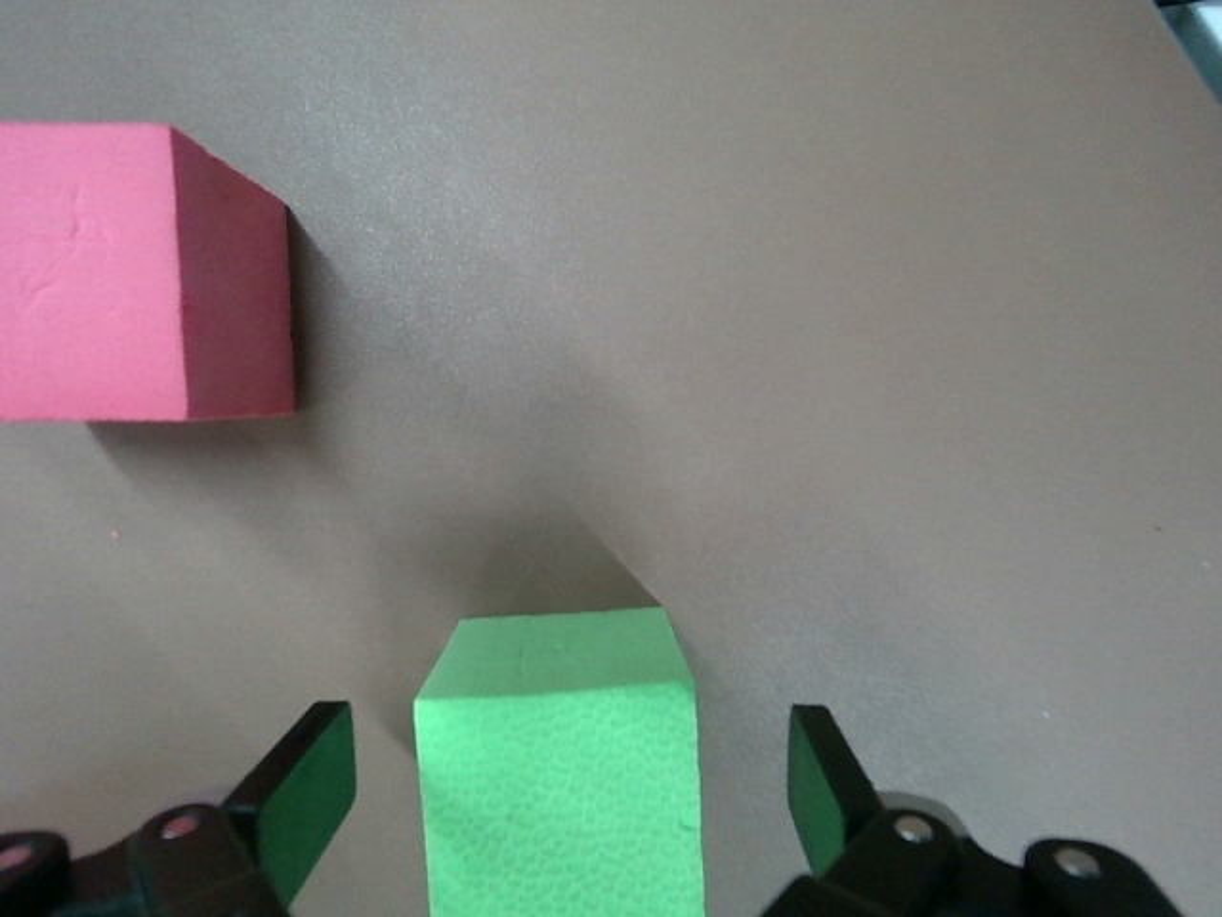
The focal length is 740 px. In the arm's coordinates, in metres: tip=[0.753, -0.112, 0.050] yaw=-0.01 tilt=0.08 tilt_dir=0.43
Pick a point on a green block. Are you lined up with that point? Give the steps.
Green block: at (554, 717)
Spot straight below the gripper: (570, 746)
Error right in the picture ~ -0.003 m
Error up in the picture ~ 0.010 m
Picture right, in the arm's axes = (cos(yaw), sin(yaw)) = (cos(-0.01), sin(-0.01)) = (1.000, -0.010)
Picture up, in the arm's axes = (-sin(yaw), cos(yaw)) = (0.010, 1.000)
Move = error right * picture right + error up * picture up = -0.003 * (1.000, -0.010) + 0.010 * (0.010, 1.000) = (-0.003, 0.010) m
Target = tip + move = (0.753, -0.112) + (-0.003, 0.010) = (0.750, -0.102) m
Length of the move = sqrt((-0.003)**2 + 0.010**2) = 0.010 m
Lined up (within 0.02 m)? 0.010 < 0.02, so yes
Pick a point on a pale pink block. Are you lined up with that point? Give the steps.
Pale pink block: at (142, 253)
Spot straight below the gripper: (570, 746)
Error right in the picture ~ -0.085 m
Error up in the picture ~ 0.108 m
Picture right, in the arm's axes = (cos(yaw), sin(yaw)) = (cos(-0.01), sin(-0.01)) = (1.000, -0.010)
Picture up, in the arm's axes = (-sin(yaw), cos(yaw)) = (0.010, 1.000)
Move = error right * picture right + error up * picture up = -0.085 * (1.000, -0.010) + 0.108 * (0.010, 1.000) = (-0.084, 0.109) m
Target = tip + move = (0.753, -0.112) + (-0.084, 0.109) = (0.669, -0.003) m
Length of the move = sqrt((-0.084)**2 + 0.109**2) = 0.138 m
Lined up (within 0.02 m)? 0.138 >= 0.02, so no
